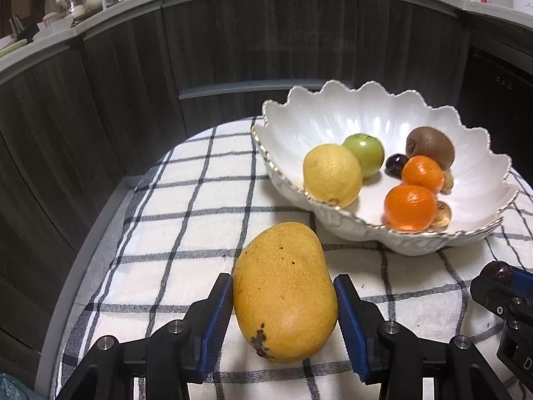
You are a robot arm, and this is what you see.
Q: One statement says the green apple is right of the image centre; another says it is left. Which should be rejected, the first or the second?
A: The second.
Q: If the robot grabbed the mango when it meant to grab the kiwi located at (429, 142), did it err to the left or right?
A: Left.
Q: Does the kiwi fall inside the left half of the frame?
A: No.
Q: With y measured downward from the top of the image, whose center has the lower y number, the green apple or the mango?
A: The green apple.
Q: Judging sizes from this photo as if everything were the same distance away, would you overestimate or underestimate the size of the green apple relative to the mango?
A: Underestimate.
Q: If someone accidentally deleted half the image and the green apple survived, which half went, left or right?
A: Left.
